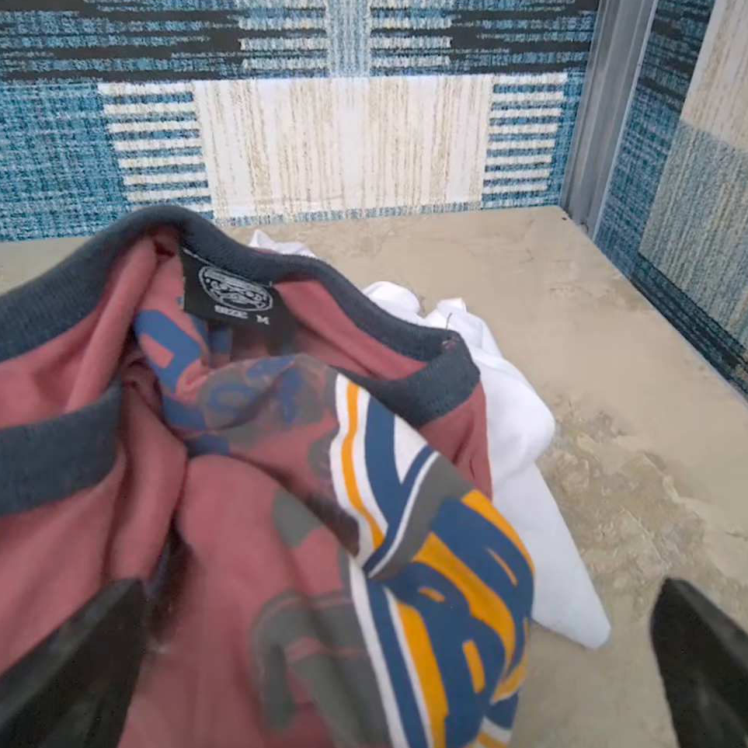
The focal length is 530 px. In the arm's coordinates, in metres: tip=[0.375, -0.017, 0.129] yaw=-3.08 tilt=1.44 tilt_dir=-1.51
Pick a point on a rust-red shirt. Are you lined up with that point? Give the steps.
Rust-red shirt: pixel (8, 568)
Where the gripper would land, going straight down: (392, 621)
Offset right in the picture ~ -0.073 m
Offset up in the picture ~ 0.008 m
Picture right, in the arm's axes = (cos(yaw), sin(yaw)) = (cos(-3.08), sin(-3.08)) = (-0.998, -0.062)
Picture up, in the arm's axes = (-sin(yaw), cos(yaw)) = (0.062, -0.998)
Move = offset right * picture right + offset up * picture up = -0.073 * (-0.998, -0.062) + 0.008 * (0.062, -0.998) = (0.073, -0.003) m
Target = tip + move = (0.375, -0.017) + (0.073, -0.003) = (0.448, -0.020) m
Distance to move = sqrt(0.073**2 + (-0.003)**2) = 0.073 m
Lined up (within 0.02 m)? 0.073 >= 0.02, so no
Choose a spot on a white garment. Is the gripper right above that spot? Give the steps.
White garment: pixel (516, 440)
Where the gripper would land, going straight down: (392, 621)
Offset right in the picture ~ 0.053 m
Offset up in the picture ~ 0.106 m
Picture right, in the arm's axes = (cos(yaw), sin(yaw)) = (cos(-3.08), sin(-3.08)) = (-0.998, -0.062)
Picture up, in the arm's axes = (-sin(yaw), cos(yaw)) = (0.062, -0.998)
Move = offset right * picture right + offset up * picture up = 0.053 * (-0.998, -0.062) + 0.106 * (0.062, -0.998) = (-0.046, -0.109) m
Target = tip + move = (0.375, -0.017) + (-0.046, -0.109) = (0.329, -0.126) m
Distance to move = sqrt((-0.046)**2 + (-0.109)**2) = 0.118 m
Lined up (within 0.02 m)? 0.118 >= 0.02, so no
